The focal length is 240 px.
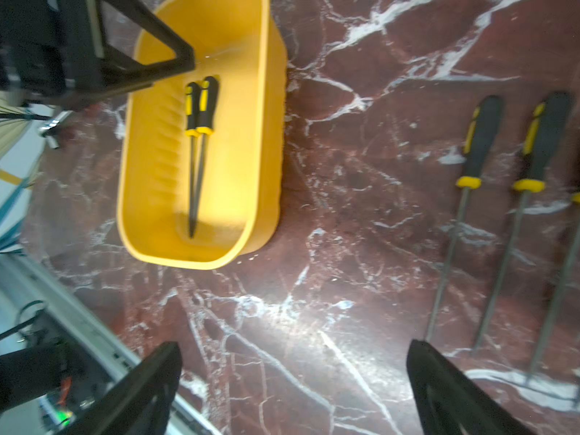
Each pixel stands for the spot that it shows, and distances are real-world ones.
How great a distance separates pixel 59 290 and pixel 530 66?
63.5 centimetres

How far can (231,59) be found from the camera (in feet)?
0.94

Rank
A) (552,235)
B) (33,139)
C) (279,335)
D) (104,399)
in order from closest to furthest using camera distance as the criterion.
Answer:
(104,399), (552,235), (279,335), (33,139)

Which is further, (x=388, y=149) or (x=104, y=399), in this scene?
(x=388, y=149)

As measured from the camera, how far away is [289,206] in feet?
0.80

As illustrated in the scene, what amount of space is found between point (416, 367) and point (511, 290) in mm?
134

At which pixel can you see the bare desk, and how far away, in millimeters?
[326,189], 230 millimeters

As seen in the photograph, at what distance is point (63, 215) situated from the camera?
417mm

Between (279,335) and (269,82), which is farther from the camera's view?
(279,335)

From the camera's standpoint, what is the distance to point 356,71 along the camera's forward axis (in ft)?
0.74

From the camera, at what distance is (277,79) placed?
22.1 centimetres

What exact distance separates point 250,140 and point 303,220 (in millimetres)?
102

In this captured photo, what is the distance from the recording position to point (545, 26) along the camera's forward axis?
172 millimetres

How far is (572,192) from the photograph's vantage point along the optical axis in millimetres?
160

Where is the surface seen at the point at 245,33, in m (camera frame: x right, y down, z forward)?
(-0.049, -0.190, 0.267)

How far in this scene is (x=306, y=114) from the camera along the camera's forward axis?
245 mm

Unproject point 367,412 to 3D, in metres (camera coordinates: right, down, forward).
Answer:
(0.064, 0.148, 0.200)

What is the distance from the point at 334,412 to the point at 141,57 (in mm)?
376
